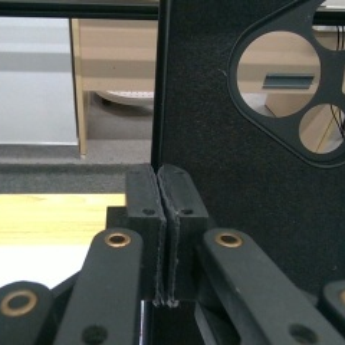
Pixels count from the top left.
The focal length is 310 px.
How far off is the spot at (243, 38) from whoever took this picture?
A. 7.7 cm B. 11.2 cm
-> B
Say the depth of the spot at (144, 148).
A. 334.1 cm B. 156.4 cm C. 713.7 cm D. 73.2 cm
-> B
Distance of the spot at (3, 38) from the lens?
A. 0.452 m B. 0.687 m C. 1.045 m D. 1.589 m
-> C
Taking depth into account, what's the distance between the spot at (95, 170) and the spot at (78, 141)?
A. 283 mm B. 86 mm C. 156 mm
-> C
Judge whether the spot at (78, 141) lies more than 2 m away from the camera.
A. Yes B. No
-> B
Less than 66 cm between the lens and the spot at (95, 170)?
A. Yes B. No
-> B
